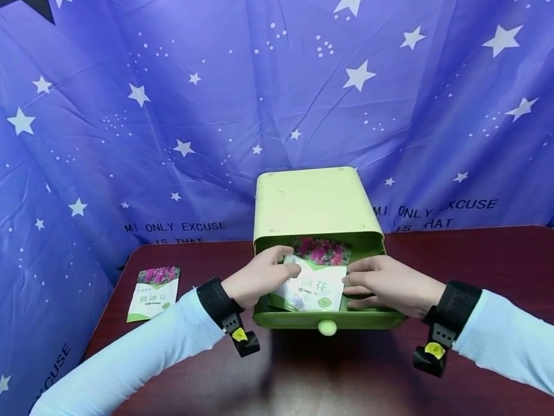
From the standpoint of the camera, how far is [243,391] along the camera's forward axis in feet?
1.59

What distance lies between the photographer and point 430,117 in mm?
605

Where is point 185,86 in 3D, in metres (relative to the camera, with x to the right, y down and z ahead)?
(-0.155, -0.230, 0.505)

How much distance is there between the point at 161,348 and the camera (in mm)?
314

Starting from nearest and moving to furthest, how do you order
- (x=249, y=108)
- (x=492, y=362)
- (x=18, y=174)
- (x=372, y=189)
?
(x=492, y=362) → (x=18, y=174) → (x=249, y=108) → (x=372, y=189)

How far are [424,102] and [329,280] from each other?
0.38m

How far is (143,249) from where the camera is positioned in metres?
0.76

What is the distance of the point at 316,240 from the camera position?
1.746ft

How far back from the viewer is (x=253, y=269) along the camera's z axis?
0.37 meters

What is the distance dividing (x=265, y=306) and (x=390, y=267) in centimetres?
19.3

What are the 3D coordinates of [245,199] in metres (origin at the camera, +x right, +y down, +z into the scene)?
(-0.073, -0.020, 0.686)

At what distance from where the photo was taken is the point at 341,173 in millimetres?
594

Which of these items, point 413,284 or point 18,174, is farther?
point 18,174

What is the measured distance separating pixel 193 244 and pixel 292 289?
413 millimetres

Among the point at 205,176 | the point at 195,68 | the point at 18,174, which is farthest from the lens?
the point at 205,176

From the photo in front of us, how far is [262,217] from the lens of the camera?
51.1 centimetres

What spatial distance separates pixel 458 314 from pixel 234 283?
0.731ft

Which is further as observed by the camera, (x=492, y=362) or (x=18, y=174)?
(x=18, y=174)

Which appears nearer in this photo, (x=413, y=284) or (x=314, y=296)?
(x=413, y=284)

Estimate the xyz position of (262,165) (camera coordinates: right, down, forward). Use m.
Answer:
(-0.032, -0.099, 0.639)

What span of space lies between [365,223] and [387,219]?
11.91 inches

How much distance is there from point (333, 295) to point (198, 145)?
396 mm

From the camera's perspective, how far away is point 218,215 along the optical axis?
72.4cm
